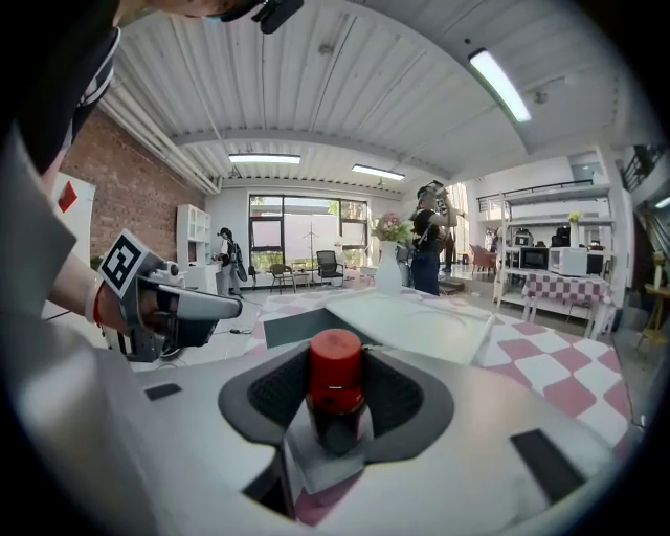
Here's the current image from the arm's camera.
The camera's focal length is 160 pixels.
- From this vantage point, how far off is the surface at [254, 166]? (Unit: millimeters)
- approximately 3101 millimeters
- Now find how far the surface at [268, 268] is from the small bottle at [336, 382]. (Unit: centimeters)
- approximately 468.0 centimeters
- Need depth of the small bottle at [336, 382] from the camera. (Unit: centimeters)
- approximately 7.2 centimeters
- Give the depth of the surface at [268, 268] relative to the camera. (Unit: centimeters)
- approximately 434.9 centimeters
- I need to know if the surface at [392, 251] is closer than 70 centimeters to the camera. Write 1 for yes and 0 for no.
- 1
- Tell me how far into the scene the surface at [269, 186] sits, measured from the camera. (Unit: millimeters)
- approximately 3848 millimeters
